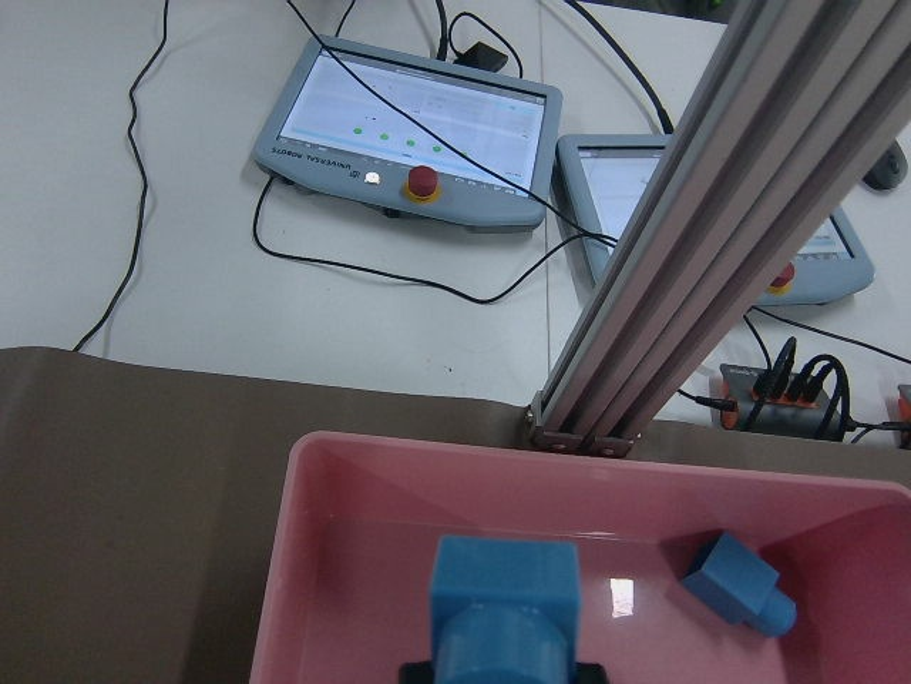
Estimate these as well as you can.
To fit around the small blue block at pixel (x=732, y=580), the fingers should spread 4 cm.
